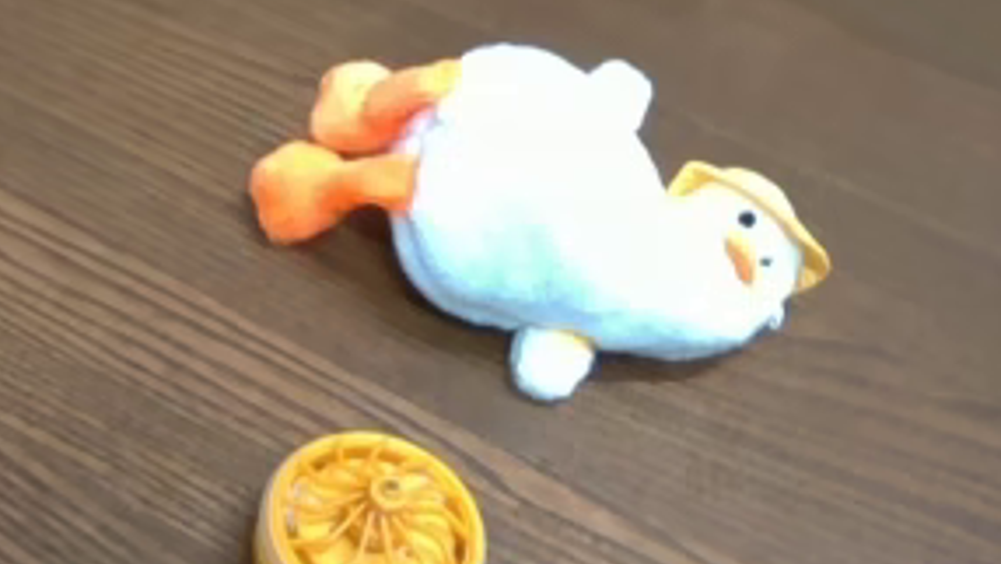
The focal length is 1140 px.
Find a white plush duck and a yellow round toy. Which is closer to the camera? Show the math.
White plush duck: at (586, 257), depth ≈ 31.0 cm
Yellow round toy: at (369, 520), depth ≈ 25.0 cm
Depths: 25.0 < 31.0
Closer: yellow round toy
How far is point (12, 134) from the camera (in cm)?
35.6
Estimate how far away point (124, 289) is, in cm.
32.0
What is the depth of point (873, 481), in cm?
33.8
